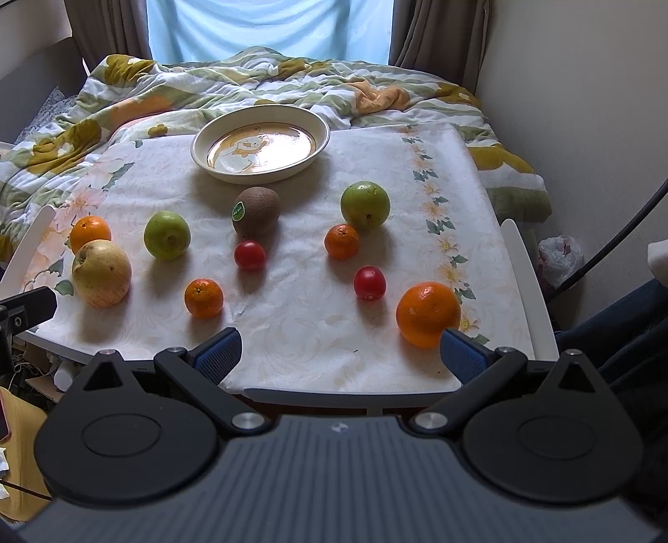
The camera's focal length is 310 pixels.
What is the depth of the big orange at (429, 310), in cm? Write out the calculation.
True size ≈ 5.7 cm
Opposite edges: (403, 337), (451, 289)
Size in pixels = √((451 - 403)² + (337 - 289)²) = 68 px
Distance from the camera = focal length × true size / size in pixels = 310 × 5.7 / 68 = 26.0 cm
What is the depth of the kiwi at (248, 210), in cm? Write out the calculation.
True size ≈ 4.6 cm
Opposite edges: (234, 205), (275, 221)
Size in pixels = √((275 - 234)² + (221 - 205)²) = 44 px
Distance from the camera = focal length × true size / size in pixels = 310 × 4.6 / 44 = 32.4 cm
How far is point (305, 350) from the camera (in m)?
0.256
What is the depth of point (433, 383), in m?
0.239
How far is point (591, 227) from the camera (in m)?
0.612
